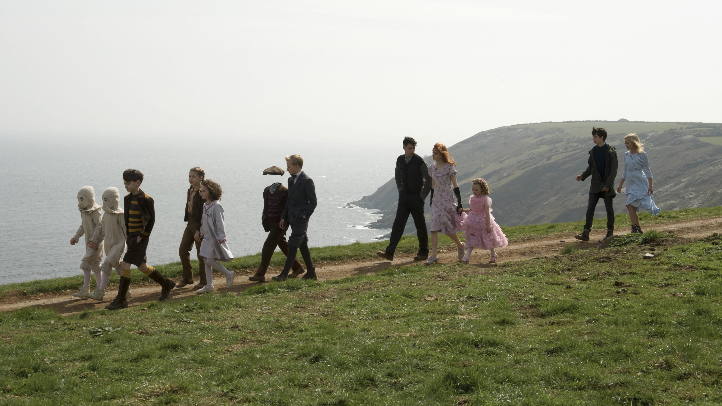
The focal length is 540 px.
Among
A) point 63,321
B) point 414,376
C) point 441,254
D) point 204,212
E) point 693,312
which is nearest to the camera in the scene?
point 414,376

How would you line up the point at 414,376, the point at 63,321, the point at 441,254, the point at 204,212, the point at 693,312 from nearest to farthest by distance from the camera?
the point at 414,376 < the point at 693,312 < the point at 63,321 < the point at 204,212 < the point at 441,254

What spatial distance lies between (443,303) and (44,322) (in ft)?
21.1

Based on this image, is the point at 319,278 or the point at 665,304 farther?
the point at 319,278

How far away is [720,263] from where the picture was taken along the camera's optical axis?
9797mm

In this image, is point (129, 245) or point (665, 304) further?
point (129, 245)

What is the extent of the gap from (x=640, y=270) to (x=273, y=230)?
7336mm

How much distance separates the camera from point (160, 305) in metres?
9.70

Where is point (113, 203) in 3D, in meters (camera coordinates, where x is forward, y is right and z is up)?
(10.36, -4.79, -0.01)

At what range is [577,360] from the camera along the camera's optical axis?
5910 millimetres

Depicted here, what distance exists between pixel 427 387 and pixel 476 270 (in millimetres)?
6444

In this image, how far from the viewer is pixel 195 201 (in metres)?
11.4

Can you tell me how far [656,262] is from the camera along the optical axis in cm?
1047

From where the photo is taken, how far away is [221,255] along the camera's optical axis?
35.3ft

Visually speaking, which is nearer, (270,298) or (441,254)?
(270,298)

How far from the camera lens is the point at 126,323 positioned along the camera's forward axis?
27.8 ft

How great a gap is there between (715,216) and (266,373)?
18.6 metres

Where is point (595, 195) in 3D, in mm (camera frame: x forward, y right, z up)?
(14102, 6180, 200)

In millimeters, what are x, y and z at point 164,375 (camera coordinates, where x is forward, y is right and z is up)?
(5977, -2196, -1923)

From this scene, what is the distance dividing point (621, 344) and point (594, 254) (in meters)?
6.30

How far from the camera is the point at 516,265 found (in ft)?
39.0

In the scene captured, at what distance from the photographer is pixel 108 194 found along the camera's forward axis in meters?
10.4

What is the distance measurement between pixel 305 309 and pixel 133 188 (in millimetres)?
4055
